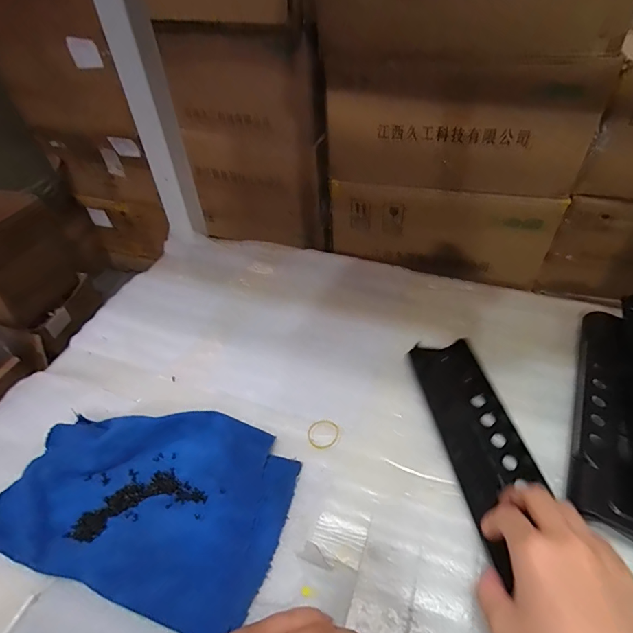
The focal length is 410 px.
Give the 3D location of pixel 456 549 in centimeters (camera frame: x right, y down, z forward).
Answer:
(11.1, 18.5, 32.2)

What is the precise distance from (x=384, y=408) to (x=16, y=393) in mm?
395

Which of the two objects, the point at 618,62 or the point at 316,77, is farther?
the point at 316,77

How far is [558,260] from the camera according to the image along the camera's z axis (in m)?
1.01

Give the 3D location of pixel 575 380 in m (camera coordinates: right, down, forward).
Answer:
(0.270, 0.067, 0.424)

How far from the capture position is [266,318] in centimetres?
50.4

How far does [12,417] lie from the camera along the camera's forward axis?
41.7 cm

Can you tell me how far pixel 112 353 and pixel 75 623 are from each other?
10.77 inches

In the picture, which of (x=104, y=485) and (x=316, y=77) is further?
(x=316, y=77)

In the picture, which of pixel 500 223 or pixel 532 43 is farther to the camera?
pixel 500 223

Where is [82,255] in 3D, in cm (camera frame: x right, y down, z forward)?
(-89.6, -23.2, 155.3)

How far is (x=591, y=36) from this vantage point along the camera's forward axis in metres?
0.69

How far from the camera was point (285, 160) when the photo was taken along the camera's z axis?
126.9cm

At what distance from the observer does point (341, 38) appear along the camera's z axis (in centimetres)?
79.8

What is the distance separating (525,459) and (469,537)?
90mm

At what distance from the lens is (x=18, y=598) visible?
310mm

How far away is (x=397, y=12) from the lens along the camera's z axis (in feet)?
2.46

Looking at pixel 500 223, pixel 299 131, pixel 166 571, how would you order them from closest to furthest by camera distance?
pixel 166 571
pixel 500 223
pixel 299 131

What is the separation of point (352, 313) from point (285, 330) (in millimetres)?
85

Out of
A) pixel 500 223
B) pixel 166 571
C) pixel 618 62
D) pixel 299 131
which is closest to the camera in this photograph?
pixel 166 571

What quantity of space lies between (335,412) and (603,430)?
24.1 centimetres

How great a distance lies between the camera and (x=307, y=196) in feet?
4.43

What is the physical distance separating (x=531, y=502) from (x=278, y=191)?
4.095 ft
